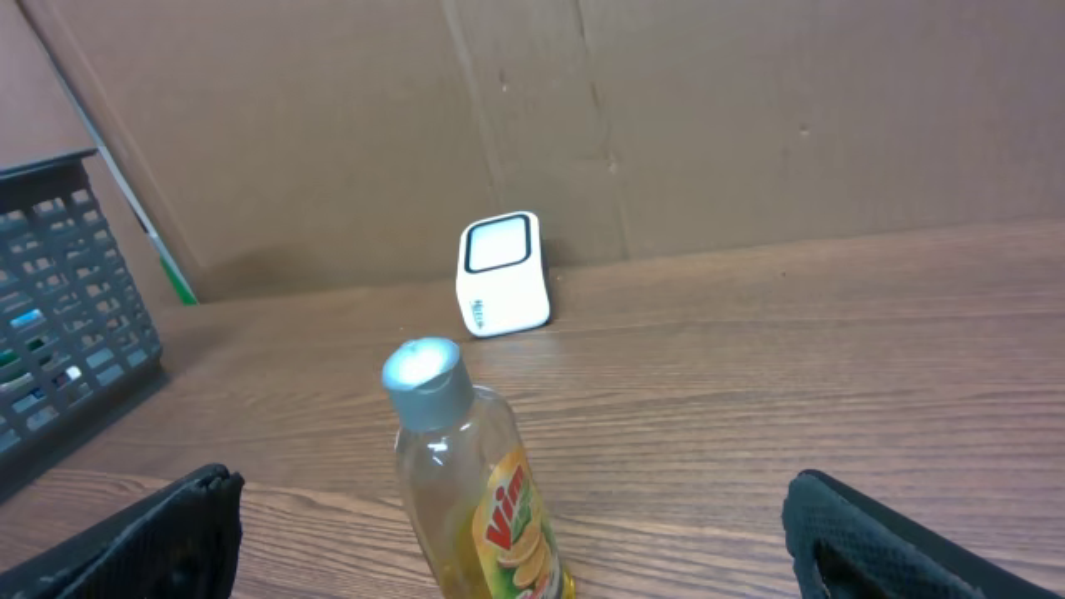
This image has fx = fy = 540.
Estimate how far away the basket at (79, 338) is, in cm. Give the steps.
Real size ≈ 31.4 cm
Opposite edges: (80, 152), (80, 440)
Size in the image = 440 - 152 = 288 px
Distance from the camera = focal length · real size / size in the image = 540 · 31.4 / 288 = 58.9 cm
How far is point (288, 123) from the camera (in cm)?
72.3
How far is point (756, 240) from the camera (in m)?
0.582
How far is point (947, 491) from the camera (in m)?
0.274
